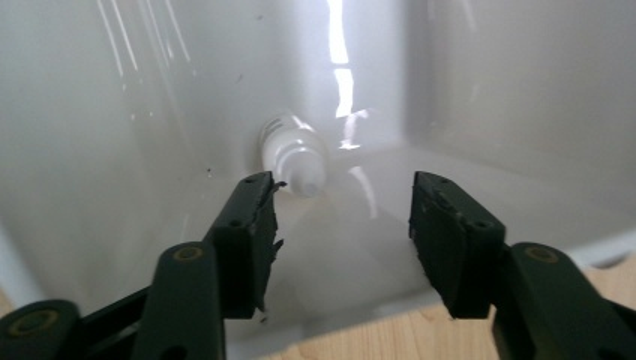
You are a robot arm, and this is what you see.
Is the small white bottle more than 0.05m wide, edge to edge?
No
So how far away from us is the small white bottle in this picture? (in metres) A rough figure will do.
0.17m
